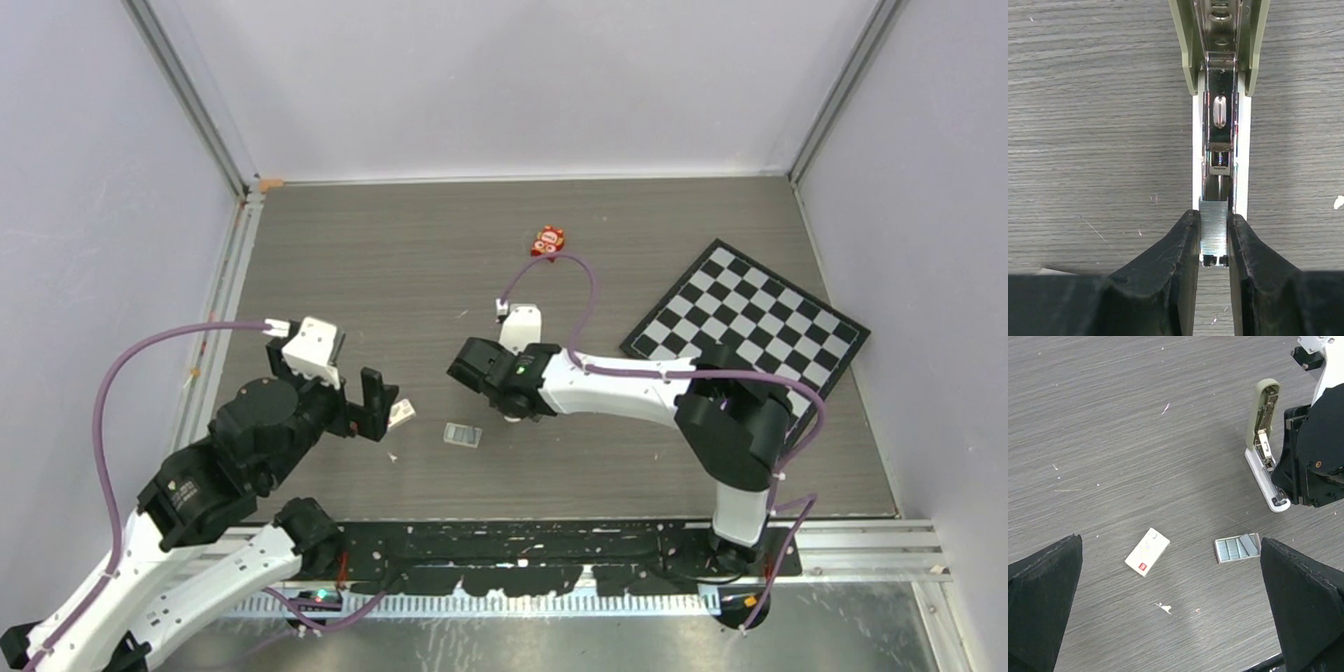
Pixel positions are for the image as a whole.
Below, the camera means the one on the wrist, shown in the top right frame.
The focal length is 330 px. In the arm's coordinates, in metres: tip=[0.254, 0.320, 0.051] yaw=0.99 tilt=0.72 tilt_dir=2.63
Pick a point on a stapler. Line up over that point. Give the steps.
Stapler: pixel (1218, 40)
Where the gripper would land: (1213, 219)
Offset right in the image ≈ 0.004 m
Offset up in the image ≈ 0.073 m
Image right, in the arm's axes = (cos(yaw), sin(yaw)) = (cos(0.99), sin(0.99)) = (0.549, 0.836)
Image up, in the arm's axes = (-sin(yaw), cos(yaw)) = (-0.836, 0.549)
Move = offset right × image right + offset up × image up = 0.004 × (0.549, 0.836) + 0.073 × (-0.836, 0.549) = (-0.059, 0.043) m
Goal = tip + move = (0.254, 0.320) + (-0.059, 0.043) = (0.195, 0.363) m
Distance to move = √((-0.059)² + 0.043²) = 0.073 m
Lined up already (within 0.02 m)? 0.073 ≥ 0.02, so no
